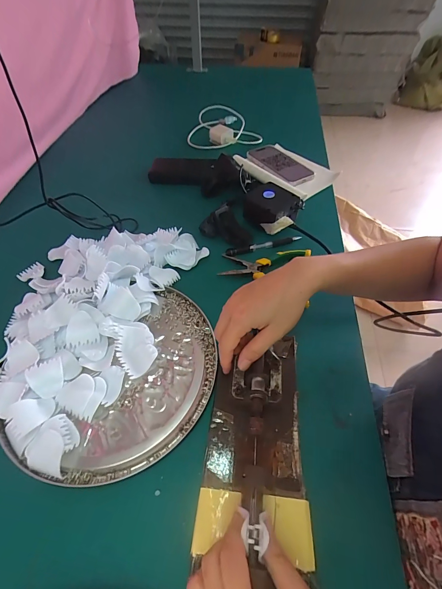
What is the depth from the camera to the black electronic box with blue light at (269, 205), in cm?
53.6
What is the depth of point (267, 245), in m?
0.52
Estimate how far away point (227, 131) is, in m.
0.80
